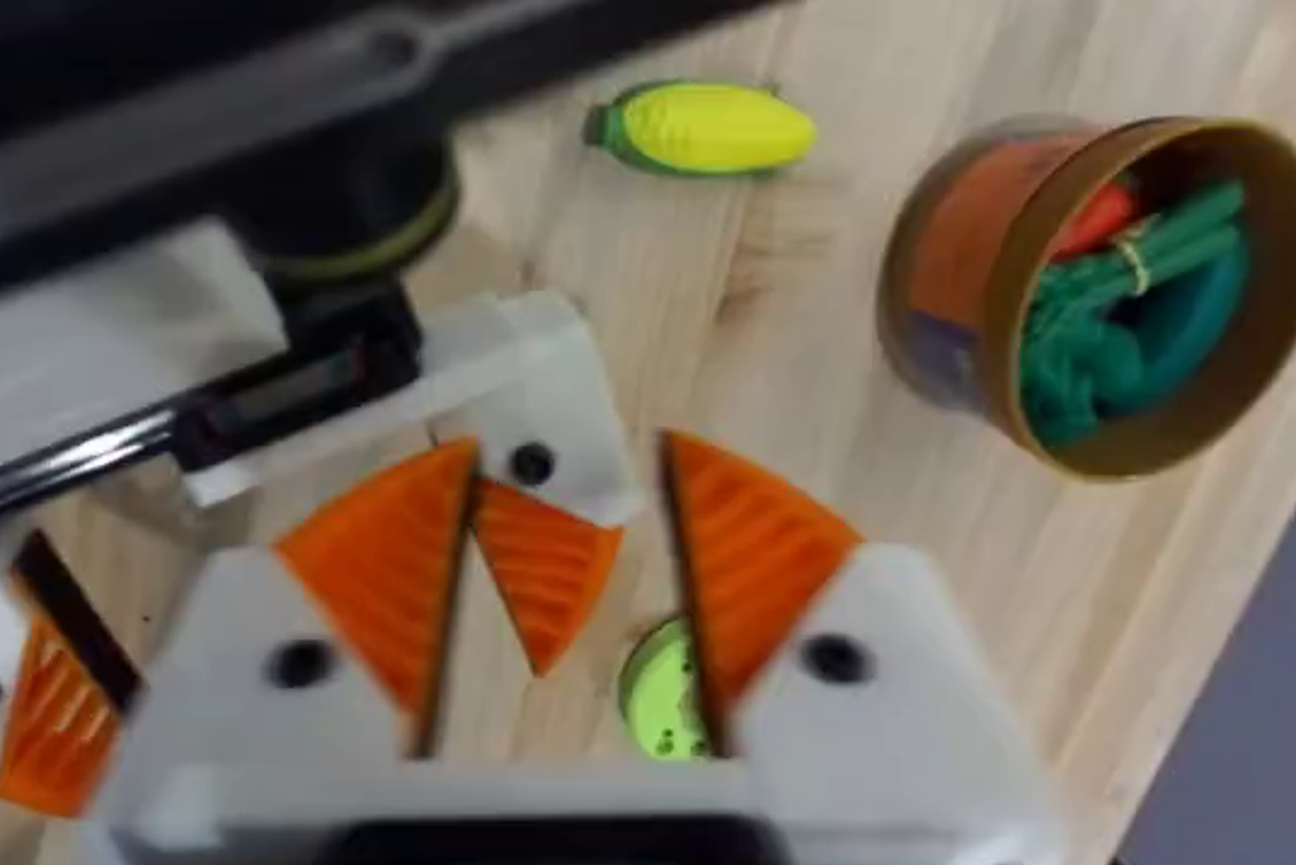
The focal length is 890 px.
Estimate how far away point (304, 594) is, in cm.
15.2
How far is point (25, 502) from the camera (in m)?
0.17
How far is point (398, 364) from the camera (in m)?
0.17
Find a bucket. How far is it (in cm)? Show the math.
Position in the image: (989, 207)
Opposite edges: (1094, 127), (1094, 478)
Apparent span = 478 - 127 = 351 px
Actual span ≈ 13.6 cm
Distance from the camera = focal length · actual span / apparent span = 890 · 13.6 / 351 = 34.5 cm
